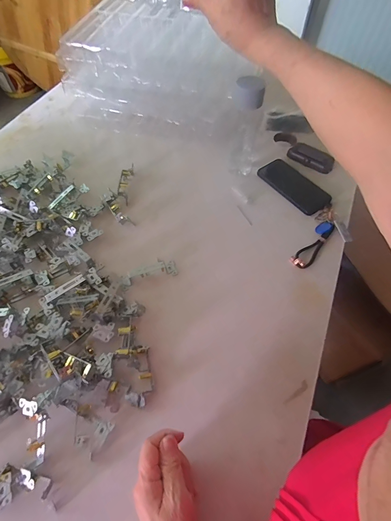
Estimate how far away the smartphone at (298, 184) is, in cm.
67.5
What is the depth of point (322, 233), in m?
0.58
